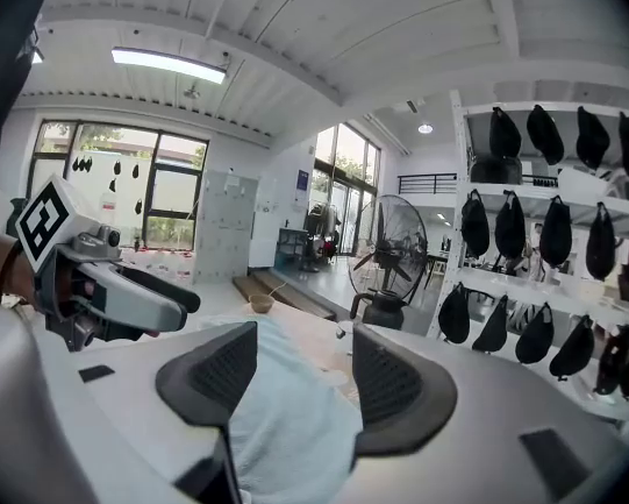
what is distance of point (293, 367) to the camera
Reply in plain English.

Maybe 0.47 m.

what is distance of point (193, 233) to the camera
Reply in plain English.

Maybe 2.84 m.

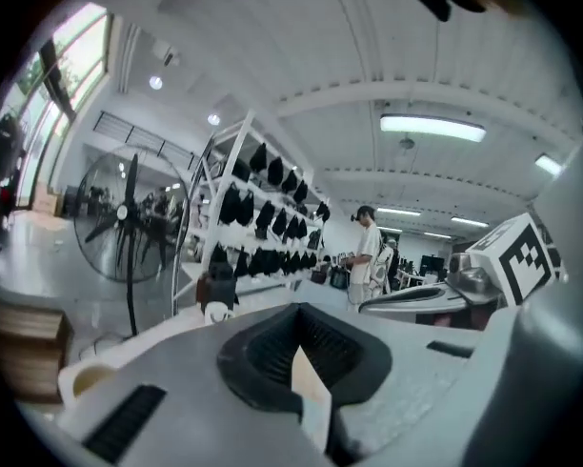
what is distance of point (317, 147) to the camera
Reply in plain English.

Maybe 2.50 m.

what is distance of point (258, 255) to the camera
Reply in plain English.

Maybe 1.23 m.

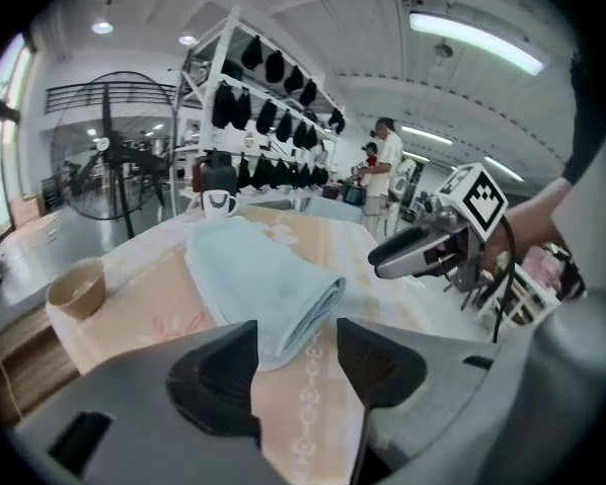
what is distance of point (283, 252) to the camera
Reply in plain English.

Maybe 0.29 m.

what is distance of point (257, 198) to the camera
Reply in plain English.

Maybe 1.24 m.

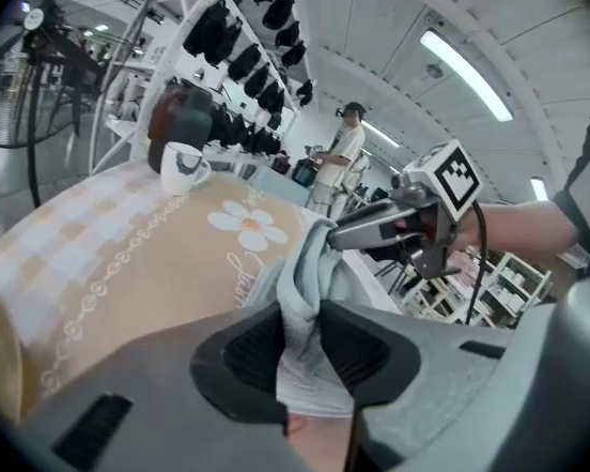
what is distance of point (197, 152) to the camera
Reply in plain English.

Maybe 0.29 m.

what is distance of point (155, 241) to the camera
Reply in plain English.

Maybe 0.19 m.

